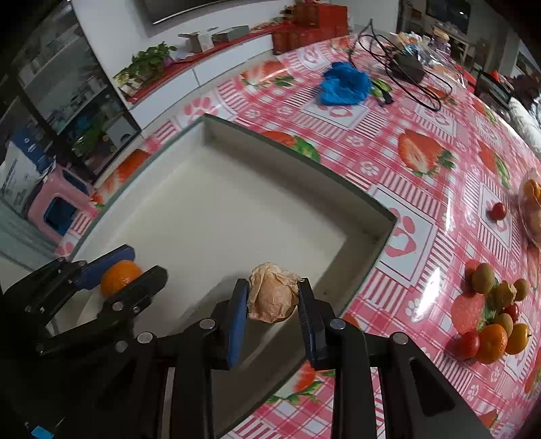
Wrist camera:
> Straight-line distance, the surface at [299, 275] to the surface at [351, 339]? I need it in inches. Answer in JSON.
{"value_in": 3.1}
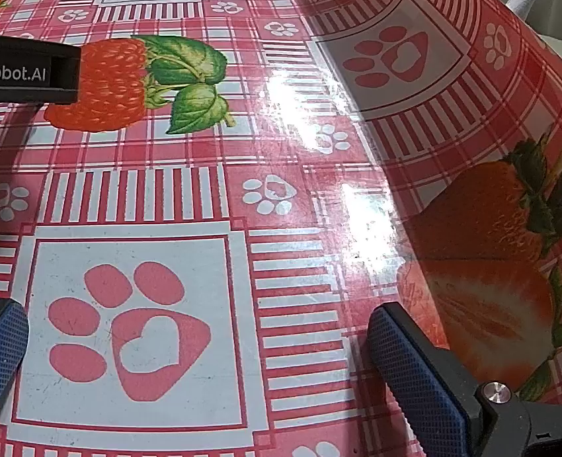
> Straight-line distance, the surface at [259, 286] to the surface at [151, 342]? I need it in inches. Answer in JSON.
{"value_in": 1.4}
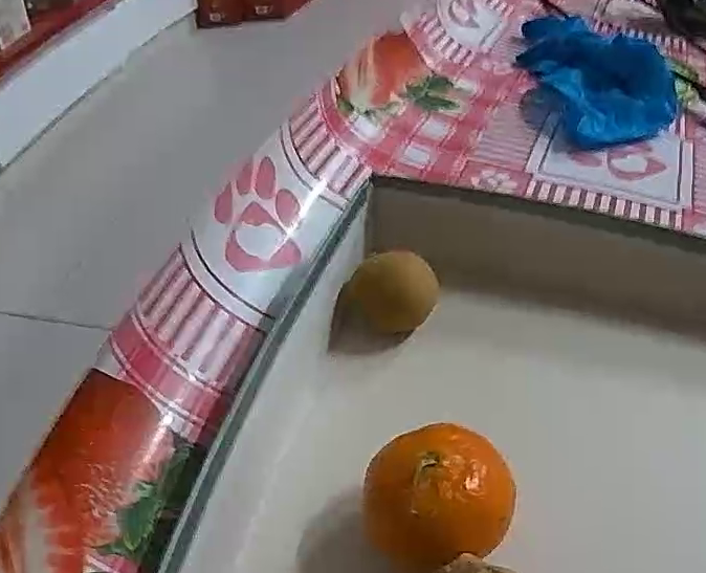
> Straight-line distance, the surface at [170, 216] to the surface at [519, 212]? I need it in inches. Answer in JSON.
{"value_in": 44.0}
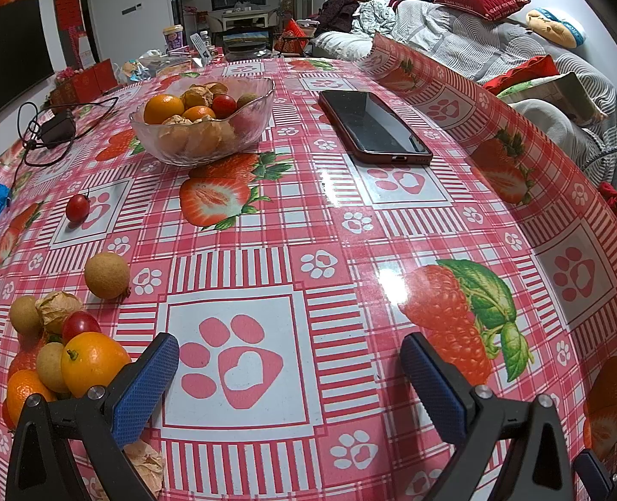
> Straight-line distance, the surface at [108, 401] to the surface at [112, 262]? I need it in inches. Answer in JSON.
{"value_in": 3.1}
